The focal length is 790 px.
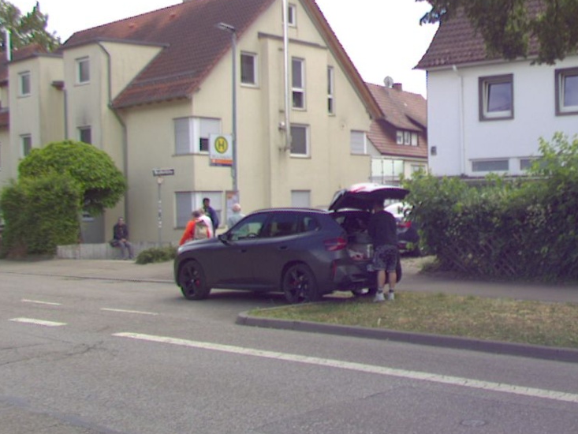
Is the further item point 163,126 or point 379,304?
point 163,126

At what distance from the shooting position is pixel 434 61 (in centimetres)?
2627

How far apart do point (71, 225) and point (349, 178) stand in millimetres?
13128

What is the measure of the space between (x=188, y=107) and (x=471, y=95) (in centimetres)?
1126

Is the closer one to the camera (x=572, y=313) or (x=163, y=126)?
(x=572, y=313)

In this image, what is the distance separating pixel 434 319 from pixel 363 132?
2732cm

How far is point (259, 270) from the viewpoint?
45.7ft

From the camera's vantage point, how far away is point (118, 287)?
1990 centimetres

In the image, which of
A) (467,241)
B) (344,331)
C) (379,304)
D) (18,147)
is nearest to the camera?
(344,331)

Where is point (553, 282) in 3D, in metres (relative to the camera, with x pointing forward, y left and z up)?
(14.11, -4.93, -1.18)

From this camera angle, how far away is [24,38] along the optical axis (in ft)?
202

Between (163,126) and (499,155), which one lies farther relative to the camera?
(163,126)

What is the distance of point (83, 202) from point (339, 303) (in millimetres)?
19918

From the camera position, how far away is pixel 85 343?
10.8 m

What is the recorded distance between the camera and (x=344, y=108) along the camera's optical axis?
36623 millimetres

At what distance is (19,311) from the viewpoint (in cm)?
1508

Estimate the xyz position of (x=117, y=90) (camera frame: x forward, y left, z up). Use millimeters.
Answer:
(34153, 6868, 5097)

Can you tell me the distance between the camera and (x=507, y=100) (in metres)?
27.0

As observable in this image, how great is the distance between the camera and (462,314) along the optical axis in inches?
444

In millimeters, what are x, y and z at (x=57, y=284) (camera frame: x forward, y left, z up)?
(21952, 5888, -1697)

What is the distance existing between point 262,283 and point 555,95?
549 inches

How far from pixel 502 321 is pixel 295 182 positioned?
78.8 ft

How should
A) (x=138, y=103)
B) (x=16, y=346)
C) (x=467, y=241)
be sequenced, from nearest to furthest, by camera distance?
(x=16, y=346)
(x=467, y=241)
(x=138, y=103)
